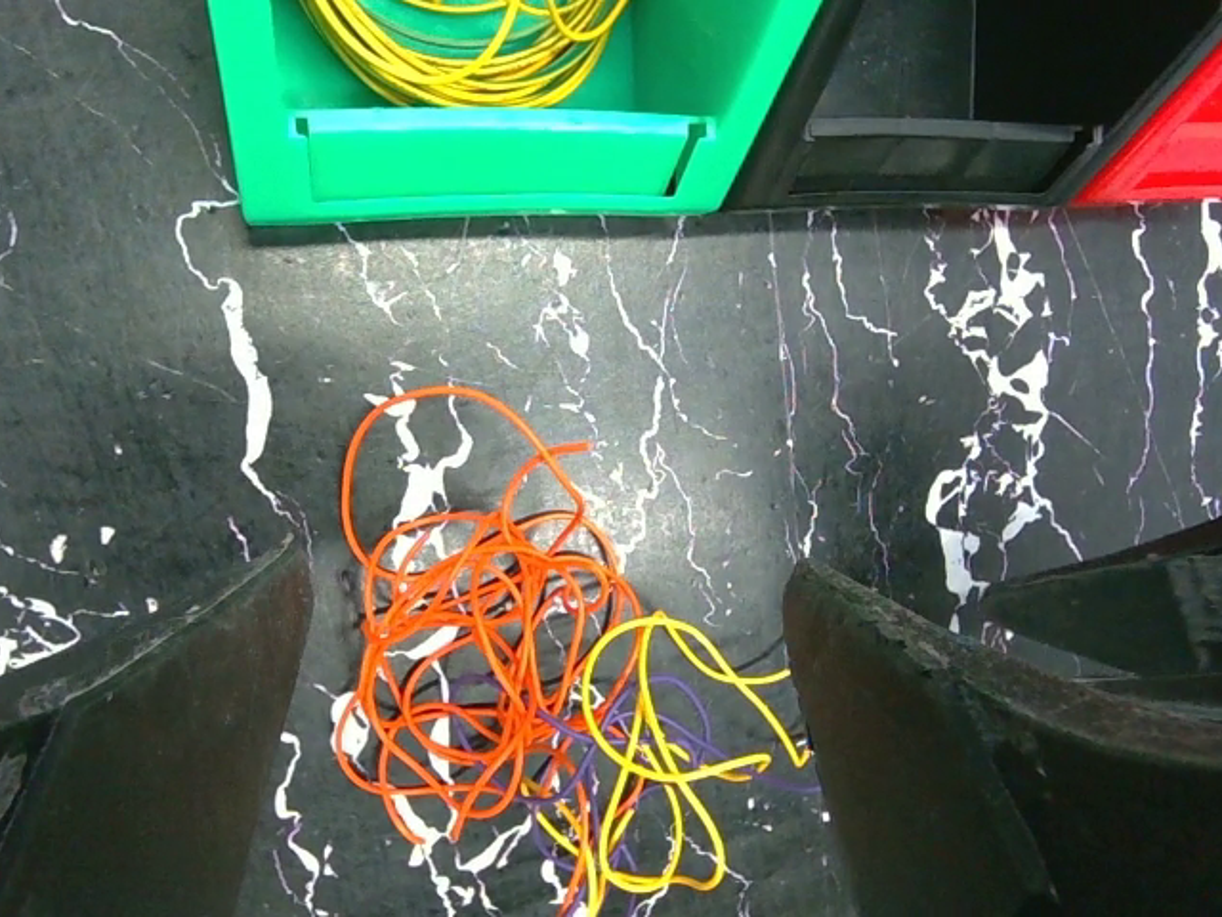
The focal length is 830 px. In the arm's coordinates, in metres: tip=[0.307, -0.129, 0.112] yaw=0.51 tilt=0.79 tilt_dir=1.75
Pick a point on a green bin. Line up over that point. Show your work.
Green bin: pixel (636, 151)
Where the gripper would land: (440, 484)
Gap right in the image ≈ 0.040 m
Gap up in the image ≈ 0.085 m
Image right, in the arm's axes = (cos(yaw), sin(yaw)) = (cos(0.51), sin(0.51)) = (0.873, 0.488)
Image up, in the arm's axes = (-sin(yaw), cos(yaw)) = (-0.488, 0.873)
Move = gap right * image right + gap up * image up = 0.040 * (0.873, 0.488) + 0.085 * (-0.488, 0.873) = (-0.007, 0.094) m
Goal = tip + move = (0.307, -0.129) + (-0.007, 0.094) = (0.300, -0.035) m
Length of the move = sqrt((-0.007)^2 + 0.094^2) = 0.094 m
Lined up before the move (within 0.02 m)? 0.094 >= 0.02, so no
